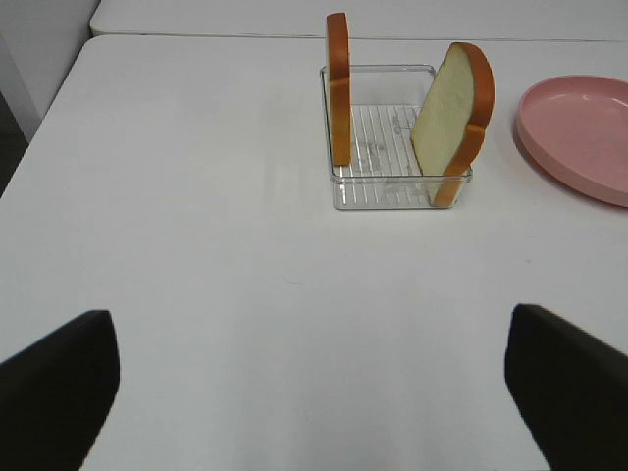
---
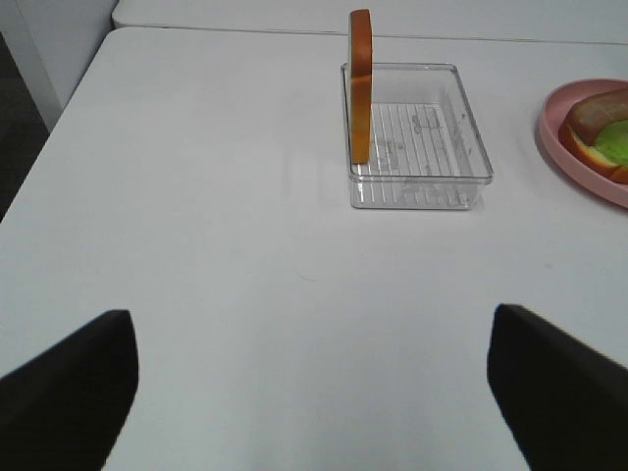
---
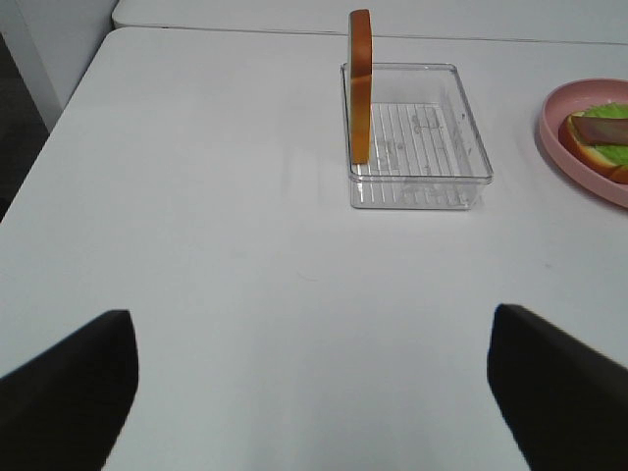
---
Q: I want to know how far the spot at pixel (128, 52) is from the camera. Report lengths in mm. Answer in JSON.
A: {"value_mm": 645}
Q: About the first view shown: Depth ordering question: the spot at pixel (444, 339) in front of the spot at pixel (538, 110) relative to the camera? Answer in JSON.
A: {"value": true}
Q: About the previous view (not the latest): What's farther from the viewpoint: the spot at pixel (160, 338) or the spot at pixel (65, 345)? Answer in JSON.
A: {"value": "spot at pixel (160, 338)"}
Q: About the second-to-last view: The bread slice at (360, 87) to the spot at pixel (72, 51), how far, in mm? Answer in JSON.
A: {"value_mm": 364}
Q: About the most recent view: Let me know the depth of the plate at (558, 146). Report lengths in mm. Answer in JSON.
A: {"value_mm": 512}
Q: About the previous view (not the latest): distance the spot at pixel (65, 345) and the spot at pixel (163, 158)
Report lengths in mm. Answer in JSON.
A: {"value_mm": 442}
